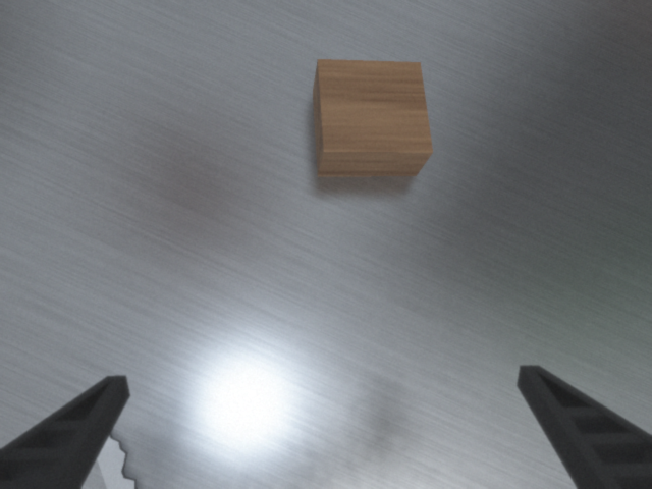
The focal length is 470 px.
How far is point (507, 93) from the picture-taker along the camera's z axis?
189 mm

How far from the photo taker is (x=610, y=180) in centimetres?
18.3

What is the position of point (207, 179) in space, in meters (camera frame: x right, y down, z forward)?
(-0.041, -0.023, 0.162)

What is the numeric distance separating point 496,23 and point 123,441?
0.21 m

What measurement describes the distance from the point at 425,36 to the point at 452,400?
0.469 ft

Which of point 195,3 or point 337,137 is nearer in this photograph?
point 337,137

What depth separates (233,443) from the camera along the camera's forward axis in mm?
139

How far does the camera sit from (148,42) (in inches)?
6.92

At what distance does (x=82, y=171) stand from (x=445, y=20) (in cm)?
15.5

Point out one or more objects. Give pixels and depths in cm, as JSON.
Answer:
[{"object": "block", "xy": [370, 118], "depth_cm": 15.6}]

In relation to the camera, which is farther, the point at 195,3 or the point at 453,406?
the point at 195,3

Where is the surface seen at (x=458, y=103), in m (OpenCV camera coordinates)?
(0.053, -0.056, 0.185)

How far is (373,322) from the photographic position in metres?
0.15

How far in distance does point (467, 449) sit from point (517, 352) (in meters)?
0.04

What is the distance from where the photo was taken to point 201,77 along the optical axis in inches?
6.85

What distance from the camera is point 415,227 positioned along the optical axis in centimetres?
16.7

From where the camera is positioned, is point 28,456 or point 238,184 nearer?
point 28,456

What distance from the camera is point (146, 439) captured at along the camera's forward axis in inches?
5.35
